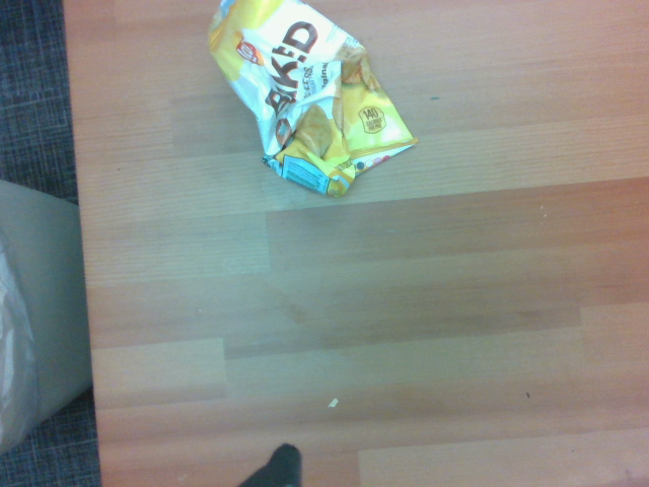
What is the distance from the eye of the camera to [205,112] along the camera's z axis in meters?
0.436

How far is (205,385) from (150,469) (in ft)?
0.222

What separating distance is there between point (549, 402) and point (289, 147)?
0.811ft

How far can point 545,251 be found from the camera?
42.9 cm

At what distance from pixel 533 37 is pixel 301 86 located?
170mm

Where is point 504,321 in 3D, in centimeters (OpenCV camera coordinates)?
(12.3, 5.8, 42.7)

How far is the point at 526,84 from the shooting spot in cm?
43.3

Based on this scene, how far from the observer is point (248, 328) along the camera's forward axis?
430 mm

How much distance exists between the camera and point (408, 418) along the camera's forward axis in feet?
1.397

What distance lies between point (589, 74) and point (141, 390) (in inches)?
15.00

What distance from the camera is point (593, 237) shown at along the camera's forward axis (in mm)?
428

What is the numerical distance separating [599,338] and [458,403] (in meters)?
0.106

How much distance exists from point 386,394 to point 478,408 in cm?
6.3

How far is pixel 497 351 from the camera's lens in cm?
42.7

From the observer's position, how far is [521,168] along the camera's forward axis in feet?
1.414

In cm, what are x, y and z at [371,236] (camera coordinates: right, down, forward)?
(3.2, 0.0, 43.1)

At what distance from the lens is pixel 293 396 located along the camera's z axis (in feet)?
1.403

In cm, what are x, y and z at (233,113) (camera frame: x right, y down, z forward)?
(-6.5, -8.8, 43.6)
